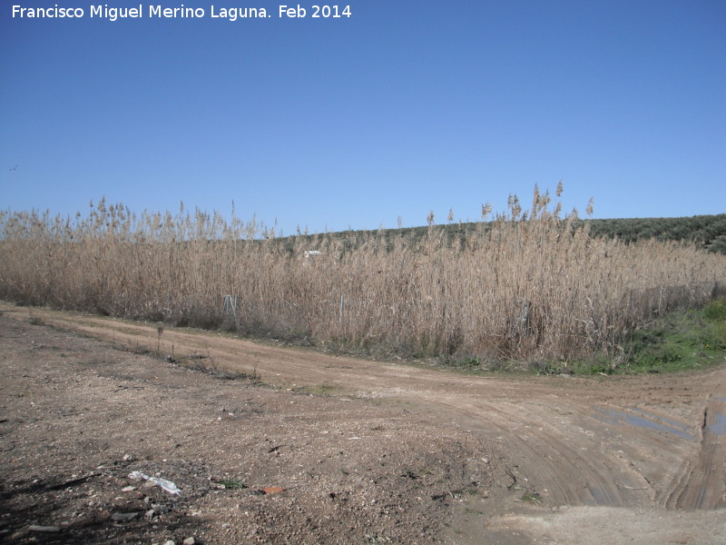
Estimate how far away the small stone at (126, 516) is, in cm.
356.5
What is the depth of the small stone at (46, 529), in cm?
331.2
